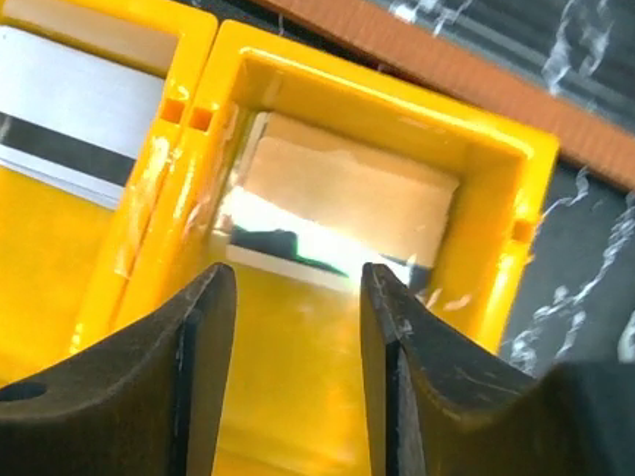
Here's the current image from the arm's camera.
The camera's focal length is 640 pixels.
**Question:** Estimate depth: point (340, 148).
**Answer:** Close to 27.2 cm.

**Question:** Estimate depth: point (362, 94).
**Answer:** Close to 21.0 cm.

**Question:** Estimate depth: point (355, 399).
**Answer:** Close to 27.9 cm.

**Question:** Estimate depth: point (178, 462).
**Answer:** Close to 9.5 cm.

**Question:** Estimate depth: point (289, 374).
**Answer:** Close to 27.7 cm.

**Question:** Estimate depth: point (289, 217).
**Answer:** Close to 27.1 cm.

